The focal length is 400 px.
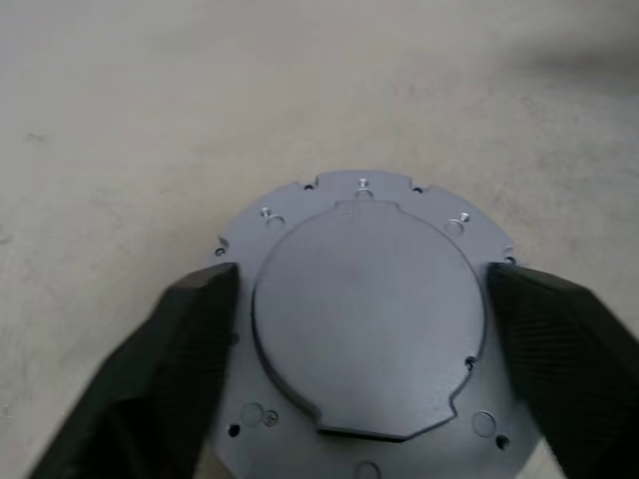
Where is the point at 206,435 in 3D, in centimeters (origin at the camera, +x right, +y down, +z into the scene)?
(-2.2, 3.8, 7.7)

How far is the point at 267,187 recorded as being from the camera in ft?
0.44

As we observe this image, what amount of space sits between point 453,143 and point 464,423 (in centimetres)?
10.0

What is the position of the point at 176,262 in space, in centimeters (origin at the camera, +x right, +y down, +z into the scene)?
(-4.3, 0.6, 11.8)

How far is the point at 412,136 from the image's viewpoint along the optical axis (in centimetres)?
14.6

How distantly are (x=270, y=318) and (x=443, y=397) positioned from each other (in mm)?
39

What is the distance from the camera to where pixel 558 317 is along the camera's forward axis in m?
0.07

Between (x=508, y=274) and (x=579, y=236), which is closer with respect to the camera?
(x=508, y=274)

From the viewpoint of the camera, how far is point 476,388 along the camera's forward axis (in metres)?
0.08

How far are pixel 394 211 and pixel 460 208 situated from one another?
0.063 feet

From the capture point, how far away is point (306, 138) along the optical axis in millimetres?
147

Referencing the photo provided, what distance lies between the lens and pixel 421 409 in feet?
0.25

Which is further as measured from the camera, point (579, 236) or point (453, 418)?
point (579, 236)

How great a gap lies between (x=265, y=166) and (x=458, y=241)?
0.238ft

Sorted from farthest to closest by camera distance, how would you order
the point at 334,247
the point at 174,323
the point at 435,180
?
the point at 435,180 → the point at 334,247 → the point at 174,323

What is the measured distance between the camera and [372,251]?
0.310 feet

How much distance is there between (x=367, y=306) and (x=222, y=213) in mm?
63

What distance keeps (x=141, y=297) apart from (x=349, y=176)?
0.07 metres

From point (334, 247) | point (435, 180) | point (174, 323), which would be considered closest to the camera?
point (174, 323)

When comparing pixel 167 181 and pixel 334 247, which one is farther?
pixel 167 181

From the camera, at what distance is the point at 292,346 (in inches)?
3.24

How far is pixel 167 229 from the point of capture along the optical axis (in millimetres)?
125

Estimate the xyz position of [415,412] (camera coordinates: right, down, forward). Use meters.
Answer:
(0.019, 0.033, 0.076)
